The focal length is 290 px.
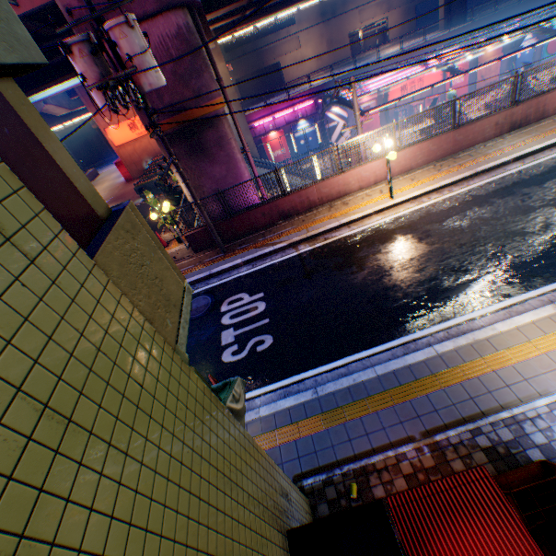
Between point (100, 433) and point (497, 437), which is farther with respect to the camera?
point (497, 437)

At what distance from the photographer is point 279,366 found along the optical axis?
771 cm

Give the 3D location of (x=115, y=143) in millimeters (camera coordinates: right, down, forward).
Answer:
(-14605, -12147, 26605)

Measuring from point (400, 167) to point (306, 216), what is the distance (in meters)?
4.56

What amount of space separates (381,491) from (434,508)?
2.29 m

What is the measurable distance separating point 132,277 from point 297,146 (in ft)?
113

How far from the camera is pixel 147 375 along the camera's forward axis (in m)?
2.05

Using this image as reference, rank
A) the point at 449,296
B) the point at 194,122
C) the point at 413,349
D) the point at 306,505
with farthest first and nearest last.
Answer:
1. the point at 194,122
2. the point at 449,296
3. the point at 413,349
4. the point at 306,505

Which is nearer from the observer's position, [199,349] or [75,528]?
[75,528]

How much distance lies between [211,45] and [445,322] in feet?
61.4

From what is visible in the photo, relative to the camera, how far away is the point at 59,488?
1.22 m

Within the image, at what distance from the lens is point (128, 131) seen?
26212 mm

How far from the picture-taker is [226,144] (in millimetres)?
12489

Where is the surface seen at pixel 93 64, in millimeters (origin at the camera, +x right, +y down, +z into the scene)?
(-4843, -5600, 7748)

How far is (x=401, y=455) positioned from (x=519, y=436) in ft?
6.32

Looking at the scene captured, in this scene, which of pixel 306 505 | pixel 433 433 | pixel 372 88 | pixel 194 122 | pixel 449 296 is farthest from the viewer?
pixel 372 88

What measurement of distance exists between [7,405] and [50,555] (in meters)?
0.57

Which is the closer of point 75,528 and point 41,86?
point 75,528

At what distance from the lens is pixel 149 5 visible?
31.3ft

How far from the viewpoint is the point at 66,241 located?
176 centimetres

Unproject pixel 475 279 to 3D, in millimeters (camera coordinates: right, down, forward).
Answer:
(5234, 35, 7717)

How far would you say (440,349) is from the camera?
252 inches

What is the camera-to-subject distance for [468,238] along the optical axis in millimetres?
8907
